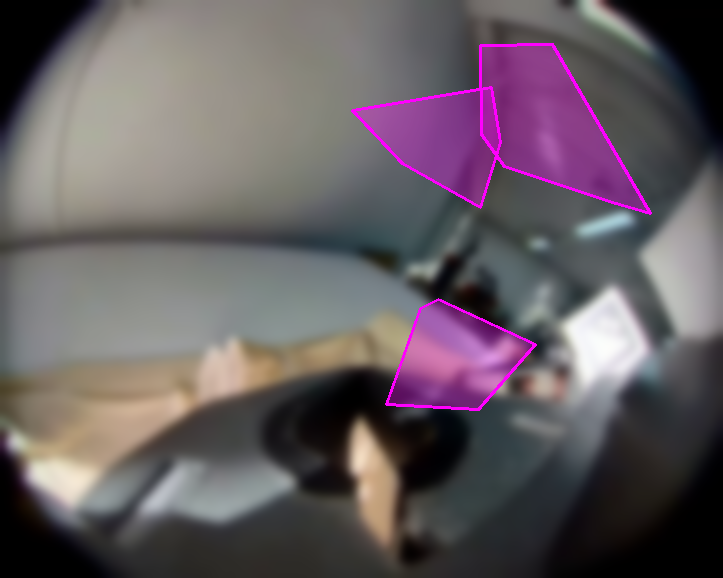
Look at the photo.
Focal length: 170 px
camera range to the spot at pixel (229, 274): 24.6 cm
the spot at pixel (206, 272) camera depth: 22.2 cm
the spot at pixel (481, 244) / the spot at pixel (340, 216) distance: 500.7 cm
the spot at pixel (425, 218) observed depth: 138.2 cm
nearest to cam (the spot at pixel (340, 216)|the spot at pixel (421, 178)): the spot at pixel (340, 216)
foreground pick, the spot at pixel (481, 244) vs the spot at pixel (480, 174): the spot at pixel (480, 174)
